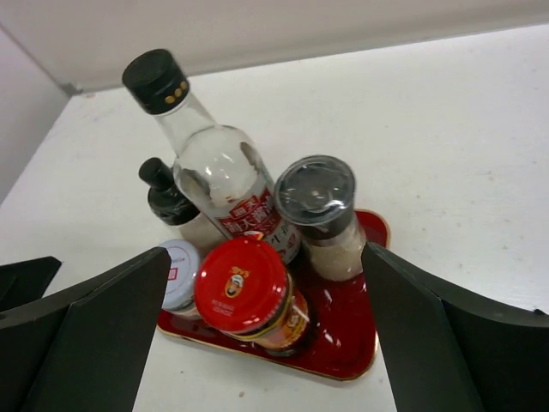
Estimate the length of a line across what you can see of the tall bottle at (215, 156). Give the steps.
Physical size ~ 6.1 cm
Endpoints: (180, 190), (242, 132)
Size in pixels = sqrt((242 - 180)**2 + (190 - 132)**2) = 85 px
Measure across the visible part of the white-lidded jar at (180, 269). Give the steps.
Physical size ~ 6.9 cm
Endpoints: (179, 239), (182, 316)
Size in pixels = sqrt((182 - 179)**2 + (316 - 239)**2) = 77 px
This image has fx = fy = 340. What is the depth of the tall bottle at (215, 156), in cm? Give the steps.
Distance = focal length * physical size / size in pixels = 340 * 6.1 / 85 = 24.4 cm
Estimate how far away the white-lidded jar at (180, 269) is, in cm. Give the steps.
Distance = focal length * physical size / size in pixels = 340 * 6.9 / 77 = 30.5 cm
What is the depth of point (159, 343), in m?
0.370
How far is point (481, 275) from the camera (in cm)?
31.0
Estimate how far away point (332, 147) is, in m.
0.439
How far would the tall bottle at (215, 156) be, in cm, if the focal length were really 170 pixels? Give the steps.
Distance = focal length * physical size / size in pixels = 170 * 6.1 / 85 = 12.2 cm
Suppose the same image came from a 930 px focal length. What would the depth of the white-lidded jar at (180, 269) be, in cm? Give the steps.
Distance = focal length * physical size / size in pixels = 930 * 6.9 / 77 = 83.3 cm
